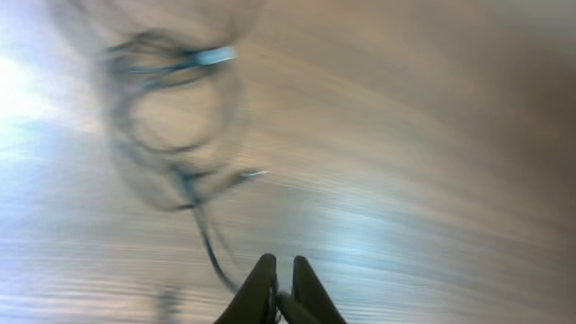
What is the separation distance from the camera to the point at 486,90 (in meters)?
0.54

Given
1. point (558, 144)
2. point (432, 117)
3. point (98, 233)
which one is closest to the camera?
point (98, 233)

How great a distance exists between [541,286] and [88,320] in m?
0.72

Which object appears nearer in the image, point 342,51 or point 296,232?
point 296,232

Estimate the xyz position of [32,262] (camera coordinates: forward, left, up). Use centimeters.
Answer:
(25.1, 20.6, -8.1)

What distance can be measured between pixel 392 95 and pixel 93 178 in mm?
373

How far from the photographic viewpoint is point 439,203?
0.47 metres

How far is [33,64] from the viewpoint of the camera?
25.8 cm

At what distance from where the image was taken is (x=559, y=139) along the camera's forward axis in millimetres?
645

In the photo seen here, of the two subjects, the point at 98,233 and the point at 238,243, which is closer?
the point at 98,233

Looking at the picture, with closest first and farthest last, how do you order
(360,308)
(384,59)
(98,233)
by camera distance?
1. (98,233)
2. (360,308)
3. (384,59)

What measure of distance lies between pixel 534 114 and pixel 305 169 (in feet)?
1.74

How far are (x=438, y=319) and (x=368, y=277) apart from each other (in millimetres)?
153

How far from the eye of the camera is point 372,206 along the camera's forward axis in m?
0.41

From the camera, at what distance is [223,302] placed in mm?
318

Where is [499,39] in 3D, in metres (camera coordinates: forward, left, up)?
(0.569, -0.389, 0.225)

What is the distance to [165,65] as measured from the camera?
30.5 cm

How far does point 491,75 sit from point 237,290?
0.55 meters

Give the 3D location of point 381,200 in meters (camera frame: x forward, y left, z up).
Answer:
(0.419, -0.124, -0.051)

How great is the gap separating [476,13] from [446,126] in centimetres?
22.7

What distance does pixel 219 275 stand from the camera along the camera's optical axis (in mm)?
318

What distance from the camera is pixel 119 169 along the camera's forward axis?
11.13 inches

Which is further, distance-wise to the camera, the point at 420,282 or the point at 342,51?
the point at 420,282
